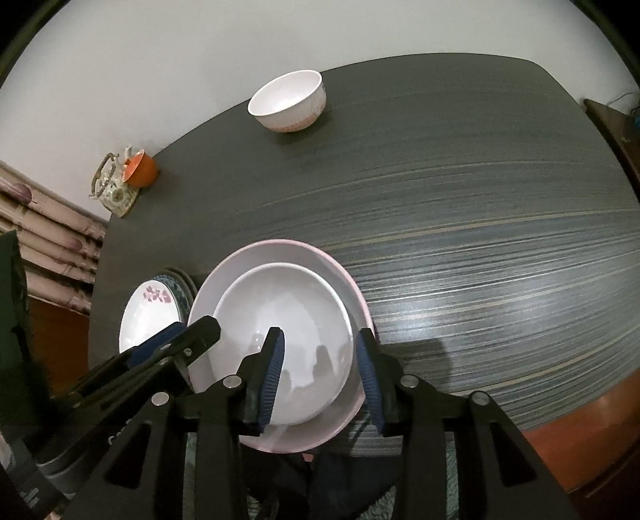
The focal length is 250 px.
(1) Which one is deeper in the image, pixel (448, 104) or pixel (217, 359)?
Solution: pixel (448, 104)
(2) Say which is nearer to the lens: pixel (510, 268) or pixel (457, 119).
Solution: Pixel (510, 268) is nearer the lens.
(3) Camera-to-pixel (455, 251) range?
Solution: Roughly 20.7 cm.
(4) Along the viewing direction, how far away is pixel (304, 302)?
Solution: Estimated at 17.4 cm.
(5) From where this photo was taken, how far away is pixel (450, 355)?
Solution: Somewhere near 18.4 cm.
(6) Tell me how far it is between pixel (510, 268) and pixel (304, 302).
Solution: Roughly 19.2 cm in a straight line.
